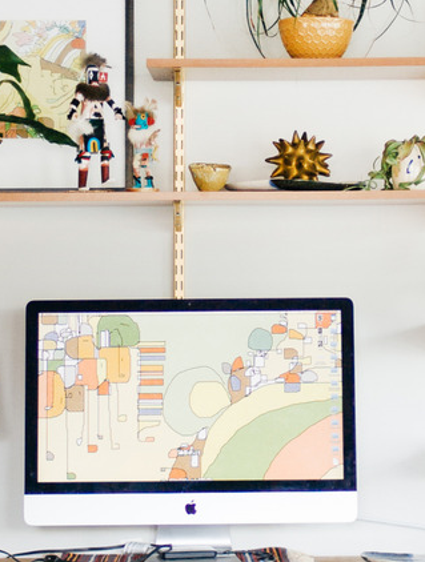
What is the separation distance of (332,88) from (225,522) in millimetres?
985

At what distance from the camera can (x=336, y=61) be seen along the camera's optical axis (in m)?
2.58

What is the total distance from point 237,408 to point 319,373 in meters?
0.19

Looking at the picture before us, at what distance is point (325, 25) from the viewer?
2.61 meters

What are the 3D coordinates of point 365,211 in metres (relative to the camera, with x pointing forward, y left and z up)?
(2.81, -0.35, 0.16)

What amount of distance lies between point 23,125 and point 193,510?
883 mm

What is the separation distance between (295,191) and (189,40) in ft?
1.60

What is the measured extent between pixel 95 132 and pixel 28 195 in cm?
24

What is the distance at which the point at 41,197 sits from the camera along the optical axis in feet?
8.73

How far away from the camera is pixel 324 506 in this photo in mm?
2630

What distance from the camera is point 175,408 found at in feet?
8.74

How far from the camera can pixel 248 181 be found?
2.67 meters

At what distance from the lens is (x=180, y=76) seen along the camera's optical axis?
2734 millimetres

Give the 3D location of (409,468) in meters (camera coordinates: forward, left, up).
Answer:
(2.81, -0.44, -0.42)

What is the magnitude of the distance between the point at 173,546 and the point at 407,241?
0.84 meters

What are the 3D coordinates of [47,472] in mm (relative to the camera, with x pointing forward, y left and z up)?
(2685, 346, -401)

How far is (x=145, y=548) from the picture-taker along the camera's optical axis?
273cm

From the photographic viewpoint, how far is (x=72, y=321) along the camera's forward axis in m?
2.70
